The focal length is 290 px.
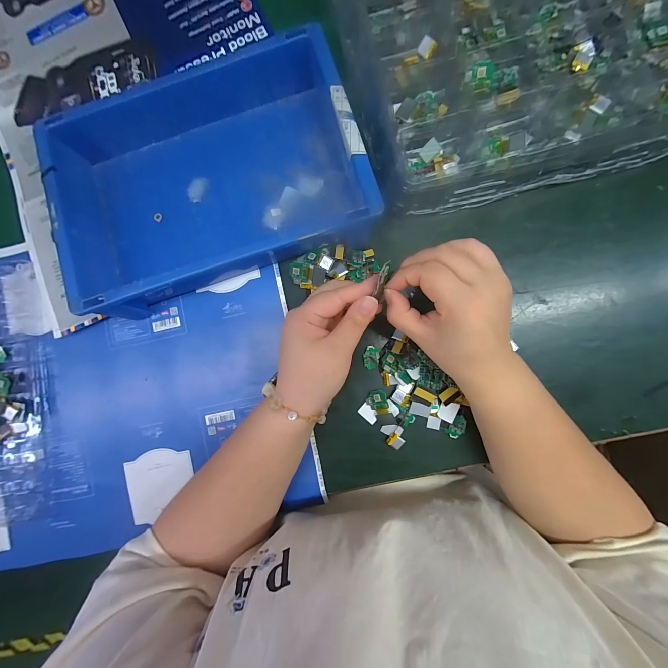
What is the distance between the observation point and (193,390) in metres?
0.33

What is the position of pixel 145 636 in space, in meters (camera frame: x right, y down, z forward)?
(-0.122, 0.196, 0.191)

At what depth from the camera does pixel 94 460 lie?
0.34m

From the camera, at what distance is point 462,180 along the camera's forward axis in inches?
11.14

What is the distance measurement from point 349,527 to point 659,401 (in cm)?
34.7

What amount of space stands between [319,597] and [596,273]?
39.6cm

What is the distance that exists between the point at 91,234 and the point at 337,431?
0.34 metres

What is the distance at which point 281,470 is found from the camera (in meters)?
0.26

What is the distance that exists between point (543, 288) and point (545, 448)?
0.562 feet

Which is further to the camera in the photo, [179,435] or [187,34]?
[187,34]

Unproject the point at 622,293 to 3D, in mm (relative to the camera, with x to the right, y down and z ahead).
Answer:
(307, -43, 313)

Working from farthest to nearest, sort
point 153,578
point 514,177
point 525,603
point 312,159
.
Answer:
point 312,159 > point 514,177 > point 153,578 > point 525,603

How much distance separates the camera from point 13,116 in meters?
0.39

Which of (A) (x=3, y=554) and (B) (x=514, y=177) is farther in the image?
(A) (x=3, y=554)

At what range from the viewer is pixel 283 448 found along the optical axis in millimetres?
252

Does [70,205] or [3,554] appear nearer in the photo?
[70,205]

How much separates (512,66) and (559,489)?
1.293 ft

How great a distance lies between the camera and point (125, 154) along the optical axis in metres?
0.34

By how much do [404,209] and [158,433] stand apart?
0.36 meters

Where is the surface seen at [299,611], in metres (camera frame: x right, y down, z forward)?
(-0.021, 0.168, 0.178)

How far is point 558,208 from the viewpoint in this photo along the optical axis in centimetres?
32.5

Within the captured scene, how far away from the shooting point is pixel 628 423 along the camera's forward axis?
0.31 m

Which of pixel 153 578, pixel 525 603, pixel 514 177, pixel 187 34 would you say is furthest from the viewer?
pixel 187 34
